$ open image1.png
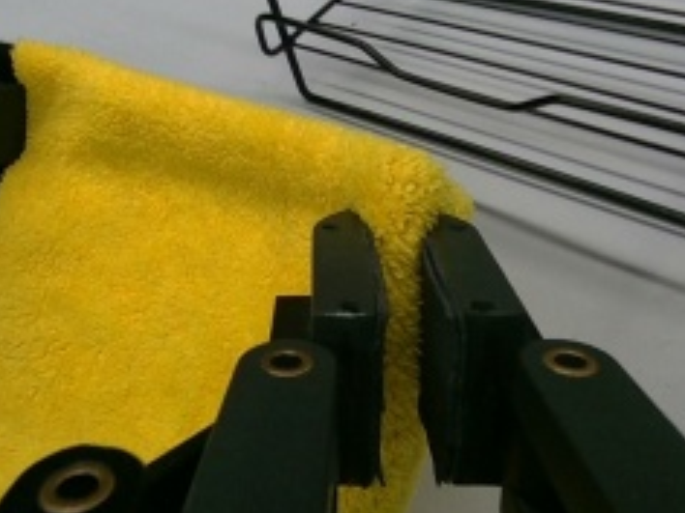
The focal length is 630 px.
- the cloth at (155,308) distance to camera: 15.1 centimetres.
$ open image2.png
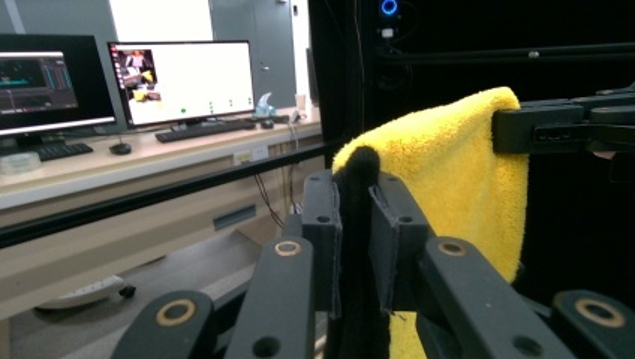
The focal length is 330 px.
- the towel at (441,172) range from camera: 14.5 centimetres.
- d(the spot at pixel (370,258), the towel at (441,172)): 7.1 centimetres.
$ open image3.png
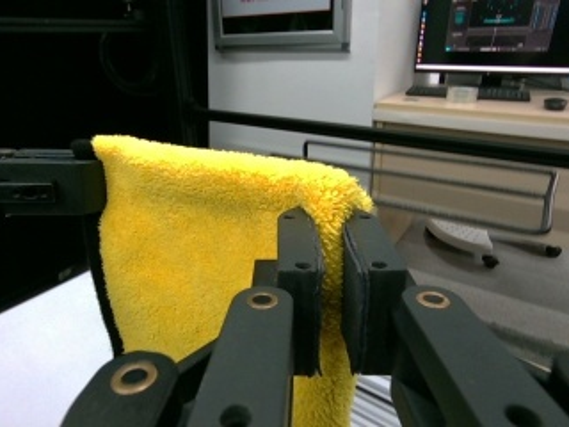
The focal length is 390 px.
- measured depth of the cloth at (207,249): 14.9 centimetres.
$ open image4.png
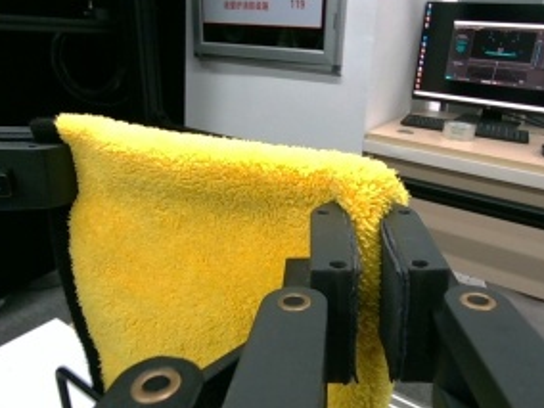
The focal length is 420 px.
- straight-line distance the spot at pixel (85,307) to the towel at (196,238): 7.2 centimetres.
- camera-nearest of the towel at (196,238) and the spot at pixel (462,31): The towel at (196,238).
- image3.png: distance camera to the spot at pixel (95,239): 18.5 centimetres.
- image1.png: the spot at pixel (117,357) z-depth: 15.3 centimetres.
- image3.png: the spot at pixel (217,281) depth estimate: 15.0 centimetres.
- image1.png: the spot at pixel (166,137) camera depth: 13.8 centimetres.
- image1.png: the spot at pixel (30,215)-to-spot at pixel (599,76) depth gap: 11.2 centimetres.
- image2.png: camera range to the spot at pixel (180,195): 94.1 centimetres.
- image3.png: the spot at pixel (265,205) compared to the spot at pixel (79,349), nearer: The spot at pixel (265,205).
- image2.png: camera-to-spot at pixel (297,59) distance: 514.7 centimetres.
